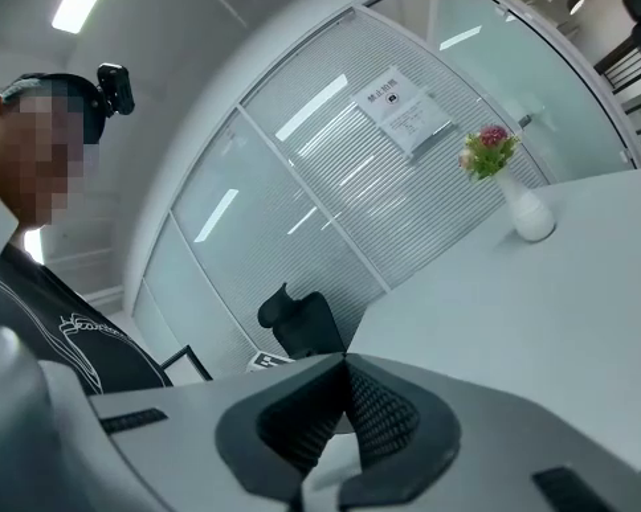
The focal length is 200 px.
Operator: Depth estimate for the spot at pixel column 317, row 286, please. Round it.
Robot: Roughly 4 feet.
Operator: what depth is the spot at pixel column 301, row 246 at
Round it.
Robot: Roughly 4 feet.
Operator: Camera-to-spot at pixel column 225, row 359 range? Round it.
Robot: Roughly 6 feet.
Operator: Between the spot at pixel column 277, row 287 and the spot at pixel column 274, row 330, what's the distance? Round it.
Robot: Roughly 1 foot.
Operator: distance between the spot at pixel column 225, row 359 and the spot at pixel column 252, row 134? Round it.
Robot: Roughly 6 feet.
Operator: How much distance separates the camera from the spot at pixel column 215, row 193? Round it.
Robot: Roughly 5 feet.
